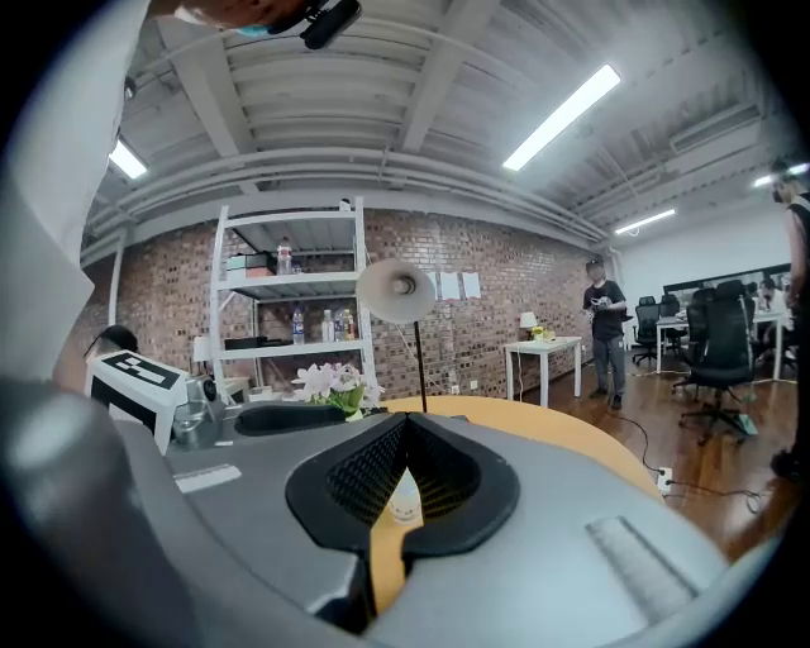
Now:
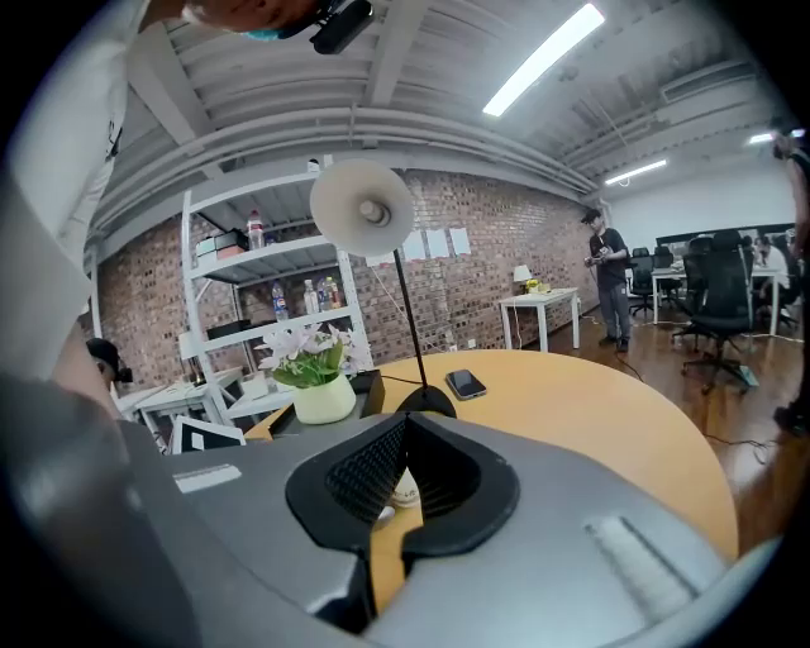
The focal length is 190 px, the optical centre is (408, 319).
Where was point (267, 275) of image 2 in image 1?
[288, 296]
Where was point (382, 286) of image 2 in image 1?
[394, 322]
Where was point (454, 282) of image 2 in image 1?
[462, 324]
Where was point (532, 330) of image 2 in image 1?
[534, 376]
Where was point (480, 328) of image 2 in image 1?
[483, 370]
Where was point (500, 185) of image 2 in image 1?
[514, 233]
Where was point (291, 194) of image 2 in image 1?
[322, 227]
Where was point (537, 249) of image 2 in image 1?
[544, 296]
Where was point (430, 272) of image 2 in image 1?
[440, 312]
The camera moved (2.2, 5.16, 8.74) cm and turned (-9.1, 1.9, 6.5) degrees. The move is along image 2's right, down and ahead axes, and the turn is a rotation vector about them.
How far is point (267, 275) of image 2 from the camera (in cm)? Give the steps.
Same point in image 1: (288, 296)
Lens distortion: too large to triangulate
Estimated depth ≈ 131.3 cm
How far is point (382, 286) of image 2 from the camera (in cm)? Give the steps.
Same point in image 1: (394, 322)
Lens distortion: small
With the camera's turn undone = (394, 322) rotated by (9.1, -1.9, -6.5) degrees = (386, 294)
Parallax in y = 294 − 286 = 8 px, too small to triangulate
Estimated depth ≈ 166.8 cm
